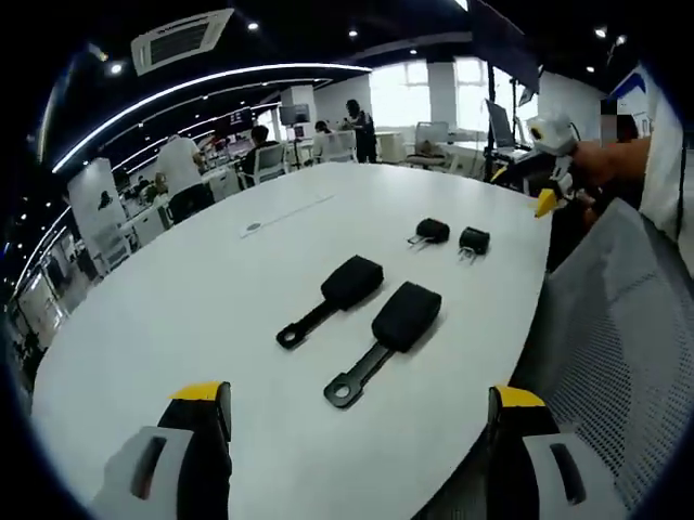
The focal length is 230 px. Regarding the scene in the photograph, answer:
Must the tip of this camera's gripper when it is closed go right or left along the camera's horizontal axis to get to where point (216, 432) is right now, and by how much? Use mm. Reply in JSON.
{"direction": "left", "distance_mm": 55}

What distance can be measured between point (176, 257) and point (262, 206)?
315 millimetres

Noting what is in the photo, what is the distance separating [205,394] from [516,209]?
2.545 ft

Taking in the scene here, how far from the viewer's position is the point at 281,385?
0.646 ft

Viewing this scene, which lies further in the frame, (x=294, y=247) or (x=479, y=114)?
(x=479, y=114)

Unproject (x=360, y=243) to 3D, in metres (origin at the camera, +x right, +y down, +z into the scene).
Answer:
(0.009, -0.059, 0.408)

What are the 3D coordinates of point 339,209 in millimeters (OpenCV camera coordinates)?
(-39, -167, 559)

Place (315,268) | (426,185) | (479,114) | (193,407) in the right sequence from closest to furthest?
(193,407) < (315,268) < (426,185) < (479,114)

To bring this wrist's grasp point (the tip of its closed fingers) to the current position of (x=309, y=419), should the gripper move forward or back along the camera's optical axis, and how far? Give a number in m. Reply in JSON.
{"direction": "forward", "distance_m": 0.053}

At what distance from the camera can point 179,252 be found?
446mm

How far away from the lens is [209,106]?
376.6 cm

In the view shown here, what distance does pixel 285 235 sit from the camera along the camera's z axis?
458mm

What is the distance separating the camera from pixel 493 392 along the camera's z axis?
86 mm

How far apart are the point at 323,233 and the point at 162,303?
1.134ft

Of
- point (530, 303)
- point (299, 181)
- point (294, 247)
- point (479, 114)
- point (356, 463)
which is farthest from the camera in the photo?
point (479, 114)

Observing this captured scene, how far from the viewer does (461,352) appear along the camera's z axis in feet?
0.703

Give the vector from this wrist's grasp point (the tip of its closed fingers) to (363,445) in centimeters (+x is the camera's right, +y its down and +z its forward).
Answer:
(0.3, 7.9, 3.3)

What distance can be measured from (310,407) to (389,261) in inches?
9.64

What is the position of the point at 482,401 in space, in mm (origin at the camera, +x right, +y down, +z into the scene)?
(117, 116, 166)

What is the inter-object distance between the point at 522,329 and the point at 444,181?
2.318 feet

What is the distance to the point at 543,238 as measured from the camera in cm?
40.6

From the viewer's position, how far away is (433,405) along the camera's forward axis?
172 mm

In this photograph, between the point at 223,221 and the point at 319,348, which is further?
the point at 223,221

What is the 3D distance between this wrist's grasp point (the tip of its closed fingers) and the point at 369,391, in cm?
8.9

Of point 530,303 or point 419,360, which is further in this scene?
point 530,303

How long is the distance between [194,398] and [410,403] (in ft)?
0.560

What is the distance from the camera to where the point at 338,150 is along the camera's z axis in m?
2.335
